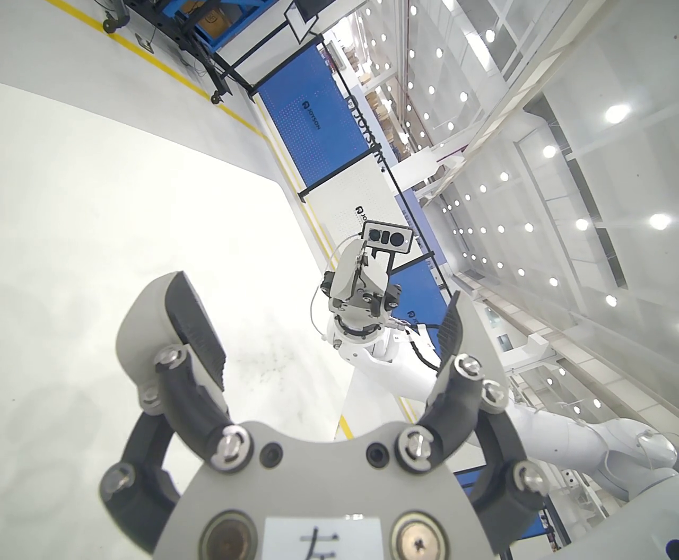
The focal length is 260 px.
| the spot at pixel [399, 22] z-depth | 4.67 metres |
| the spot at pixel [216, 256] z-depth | 0.38 metres |
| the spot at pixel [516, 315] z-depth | 5.68 metres |
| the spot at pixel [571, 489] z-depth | 3.74 metres |
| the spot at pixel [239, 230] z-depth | 0.47 metres |
